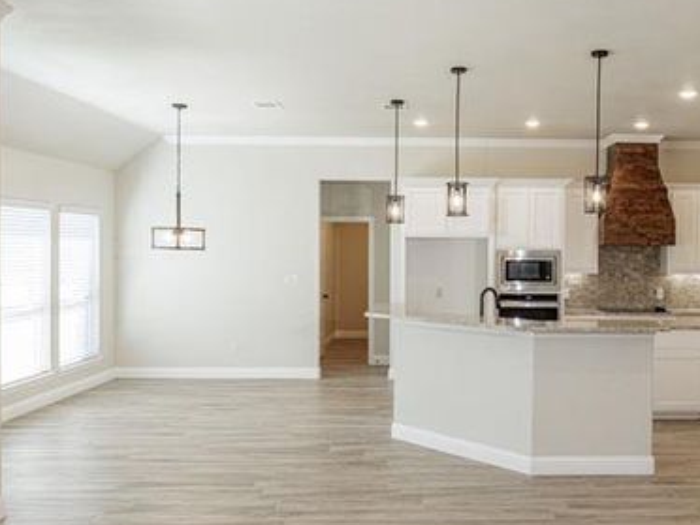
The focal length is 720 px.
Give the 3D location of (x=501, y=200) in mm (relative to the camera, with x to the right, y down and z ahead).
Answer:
(1760, -703, 7945)

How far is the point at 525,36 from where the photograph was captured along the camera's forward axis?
4.48 metres

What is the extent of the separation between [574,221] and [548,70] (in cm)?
292

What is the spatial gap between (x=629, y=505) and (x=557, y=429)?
2.62 feet

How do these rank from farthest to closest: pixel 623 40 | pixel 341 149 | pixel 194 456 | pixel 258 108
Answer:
1. pixel 341 149
2. pixel 258 108
3. pixel 194 456
4. pixel 623 40

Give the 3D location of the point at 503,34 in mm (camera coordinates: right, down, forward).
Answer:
(1000, -1448, 4463)

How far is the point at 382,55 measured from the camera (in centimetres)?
511

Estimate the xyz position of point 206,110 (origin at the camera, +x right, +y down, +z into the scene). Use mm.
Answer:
(-1343, -1504, 7436)

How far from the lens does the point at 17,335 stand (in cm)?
749

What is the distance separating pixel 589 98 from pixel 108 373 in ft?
20.9

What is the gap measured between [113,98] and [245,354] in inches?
136

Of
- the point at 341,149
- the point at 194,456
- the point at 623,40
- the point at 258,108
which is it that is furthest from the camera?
the point at 341,149

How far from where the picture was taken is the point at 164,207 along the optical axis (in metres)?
9.14

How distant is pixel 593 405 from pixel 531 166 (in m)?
4.34

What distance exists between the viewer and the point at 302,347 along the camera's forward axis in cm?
898

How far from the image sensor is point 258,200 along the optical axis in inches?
357

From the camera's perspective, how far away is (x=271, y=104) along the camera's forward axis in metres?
7.04

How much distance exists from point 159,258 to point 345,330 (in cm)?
443

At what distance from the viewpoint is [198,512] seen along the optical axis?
445cm

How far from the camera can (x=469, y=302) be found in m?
9.11

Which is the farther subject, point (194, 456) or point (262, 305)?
point (262, 305)

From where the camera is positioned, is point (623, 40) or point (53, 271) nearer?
point (623, 40)

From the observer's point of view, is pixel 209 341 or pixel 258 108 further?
pixel 209 341
